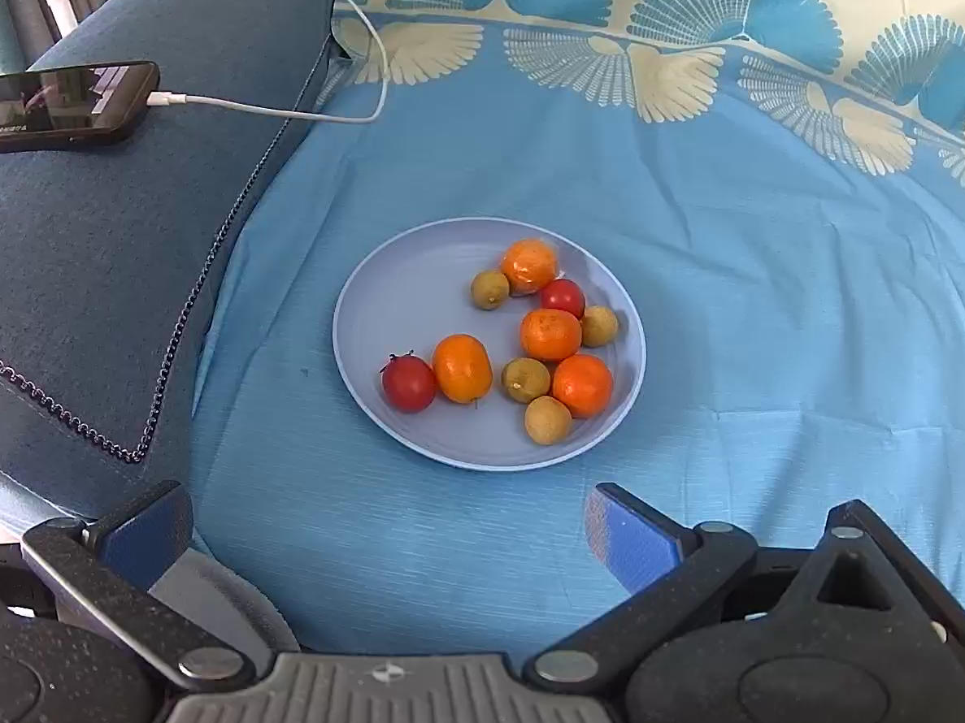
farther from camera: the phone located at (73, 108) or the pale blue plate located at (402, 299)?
The pale blue plate.
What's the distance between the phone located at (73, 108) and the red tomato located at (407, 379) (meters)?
0.256 meters.
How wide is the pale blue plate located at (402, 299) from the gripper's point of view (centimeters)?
19.5 centimeters.
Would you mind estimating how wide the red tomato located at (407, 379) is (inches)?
1.2 inches.
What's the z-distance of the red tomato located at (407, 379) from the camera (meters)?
0.349 meters.
